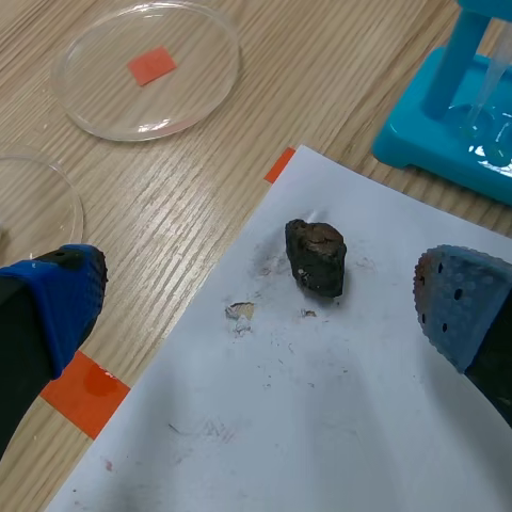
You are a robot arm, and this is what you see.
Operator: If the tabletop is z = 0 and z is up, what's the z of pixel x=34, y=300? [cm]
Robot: Roughly 6.7 cm
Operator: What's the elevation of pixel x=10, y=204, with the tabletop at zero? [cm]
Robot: Roughly 0.0 cm
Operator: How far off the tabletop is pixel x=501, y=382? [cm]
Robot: Roughly 4.8 cm
